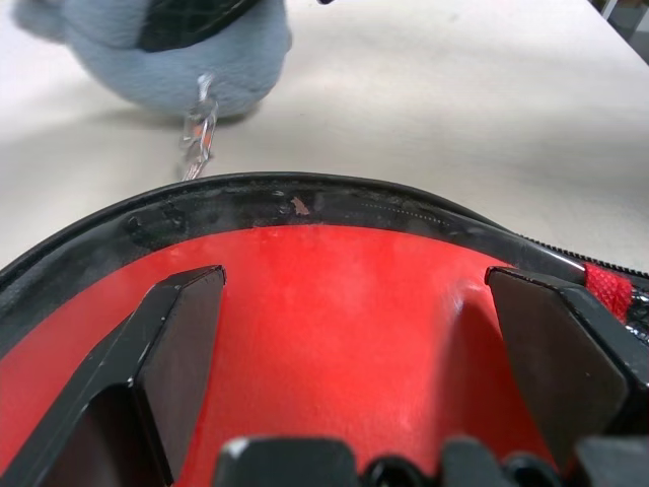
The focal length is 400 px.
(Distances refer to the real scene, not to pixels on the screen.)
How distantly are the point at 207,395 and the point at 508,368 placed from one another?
7.1 cm

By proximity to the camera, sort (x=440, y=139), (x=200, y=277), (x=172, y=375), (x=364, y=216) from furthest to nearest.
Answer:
(x=440, y=139) → (x=364, y=216) → (x=200, y=277) → (x=172, y=375)

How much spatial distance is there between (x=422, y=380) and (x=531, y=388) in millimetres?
24

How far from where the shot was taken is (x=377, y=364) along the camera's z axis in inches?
3.90

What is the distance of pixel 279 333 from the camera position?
103 mm

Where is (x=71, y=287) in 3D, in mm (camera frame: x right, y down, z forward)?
(-72, 12, 113)

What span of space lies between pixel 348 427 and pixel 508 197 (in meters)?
0.12

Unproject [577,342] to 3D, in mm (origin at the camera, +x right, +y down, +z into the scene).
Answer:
(44, 17, 69)

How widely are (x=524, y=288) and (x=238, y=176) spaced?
0.298 feet

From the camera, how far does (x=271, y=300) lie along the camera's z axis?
0.11 m

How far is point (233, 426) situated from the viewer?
8.6 cm

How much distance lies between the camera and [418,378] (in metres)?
0.10

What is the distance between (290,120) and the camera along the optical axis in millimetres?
192

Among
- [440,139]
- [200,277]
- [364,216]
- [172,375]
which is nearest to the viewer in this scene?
[172,375]

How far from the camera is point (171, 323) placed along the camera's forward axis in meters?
0.07

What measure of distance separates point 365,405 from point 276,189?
0.07 meters

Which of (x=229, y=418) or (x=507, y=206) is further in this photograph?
(x=507, y=206)

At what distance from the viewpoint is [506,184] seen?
16.9 cm

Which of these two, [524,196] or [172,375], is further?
[524,196]

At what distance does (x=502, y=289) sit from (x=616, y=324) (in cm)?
3.4

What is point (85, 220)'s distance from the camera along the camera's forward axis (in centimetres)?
12.0

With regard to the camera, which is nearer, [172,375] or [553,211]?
[172,375]

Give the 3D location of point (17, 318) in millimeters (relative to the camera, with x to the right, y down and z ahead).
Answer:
(-82, 20, 105)
